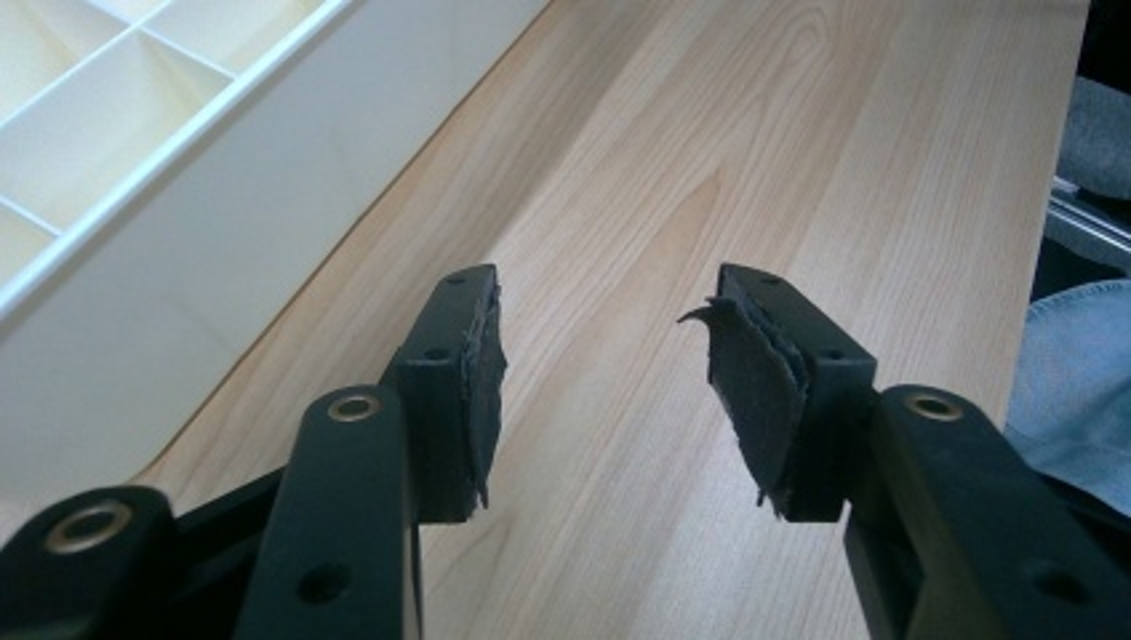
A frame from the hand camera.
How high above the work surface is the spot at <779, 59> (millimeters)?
0mm
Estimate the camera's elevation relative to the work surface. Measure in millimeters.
169mm
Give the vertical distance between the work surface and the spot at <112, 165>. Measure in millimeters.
22mm
